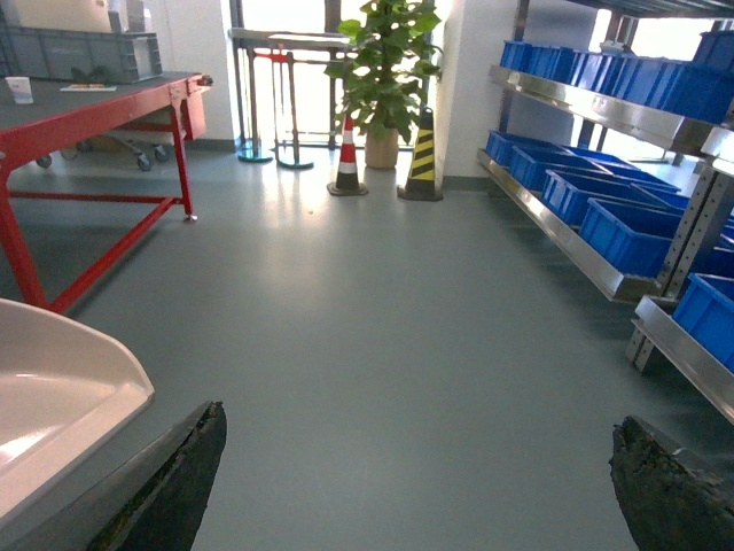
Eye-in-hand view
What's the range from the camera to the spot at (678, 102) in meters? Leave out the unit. 1.50
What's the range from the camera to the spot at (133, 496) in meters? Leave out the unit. 0.07
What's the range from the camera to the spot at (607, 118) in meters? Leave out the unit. 1.78
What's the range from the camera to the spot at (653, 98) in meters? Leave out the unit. 1.56
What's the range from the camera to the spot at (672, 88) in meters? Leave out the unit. 1.48
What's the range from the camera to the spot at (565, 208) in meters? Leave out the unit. 2.15
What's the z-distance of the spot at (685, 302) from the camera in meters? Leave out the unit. 1.41
